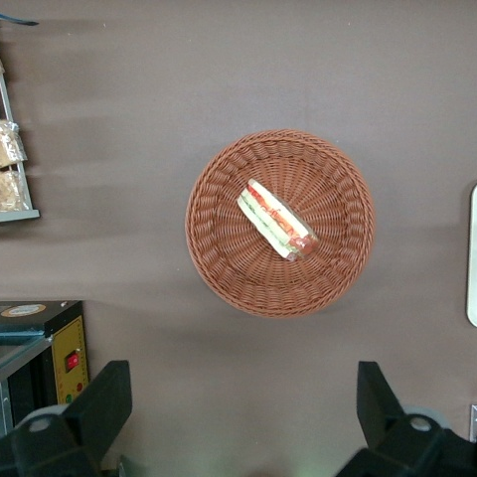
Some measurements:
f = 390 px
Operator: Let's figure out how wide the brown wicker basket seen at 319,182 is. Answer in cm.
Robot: 27.4
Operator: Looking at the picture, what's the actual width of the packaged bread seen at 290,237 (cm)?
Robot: 5.5
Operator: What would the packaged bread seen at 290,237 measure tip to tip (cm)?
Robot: 13.4
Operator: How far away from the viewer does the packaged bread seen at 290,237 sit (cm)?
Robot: 54.7
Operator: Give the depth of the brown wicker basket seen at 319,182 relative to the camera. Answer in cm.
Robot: 59.9
